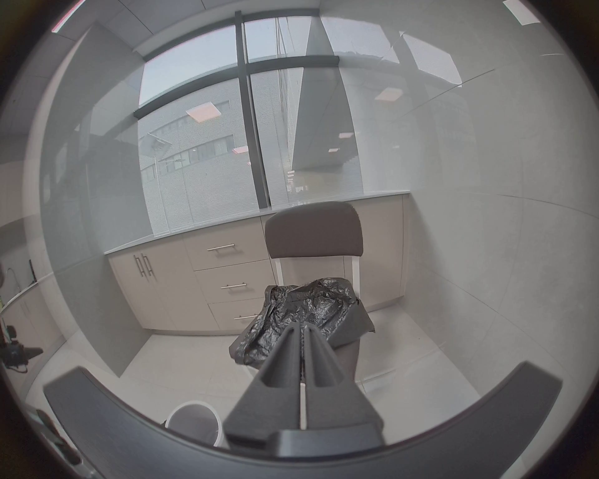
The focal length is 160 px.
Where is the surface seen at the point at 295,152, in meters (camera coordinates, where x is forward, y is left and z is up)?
(1.141, 0.028, 0.667)

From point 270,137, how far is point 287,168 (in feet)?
0.886

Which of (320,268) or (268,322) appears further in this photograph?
(320,268)

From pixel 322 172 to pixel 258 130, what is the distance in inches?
23.26

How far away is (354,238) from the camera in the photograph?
0.546 m

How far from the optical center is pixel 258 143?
1.062 meters

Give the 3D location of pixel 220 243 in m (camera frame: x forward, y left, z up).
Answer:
(0.766, 0.402, -0.015)

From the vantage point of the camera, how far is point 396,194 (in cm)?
76.4

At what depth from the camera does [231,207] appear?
1190mm

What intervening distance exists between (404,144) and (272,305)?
0.986 m

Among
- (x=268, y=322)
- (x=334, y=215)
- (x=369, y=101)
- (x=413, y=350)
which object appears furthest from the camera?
(x=369, y=101)

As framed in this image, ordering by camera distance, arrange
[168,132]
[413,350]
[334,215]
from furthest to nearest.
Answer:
[168,132] > [413,350] > [334,215]

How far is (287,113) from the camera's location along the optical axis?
1043 mm

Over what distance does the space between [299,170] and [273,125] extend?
0.408 metres

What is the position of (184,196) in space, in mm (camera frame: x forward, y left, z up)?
(1144, 956, 365)

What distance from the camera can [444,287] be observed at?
592 mm

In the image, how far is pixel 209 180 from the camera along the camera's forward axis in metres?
1.124

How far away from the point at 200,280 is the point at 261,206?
0.648 m

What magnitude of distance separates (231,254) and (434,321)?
3.772ft

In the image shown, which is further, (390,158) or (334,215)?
(390,158)

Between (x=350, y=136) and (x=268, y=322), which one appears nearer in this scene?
(x=268, y=322)

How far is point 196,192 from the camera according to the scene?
3.755ft

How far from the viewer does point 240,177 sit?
1133 mm
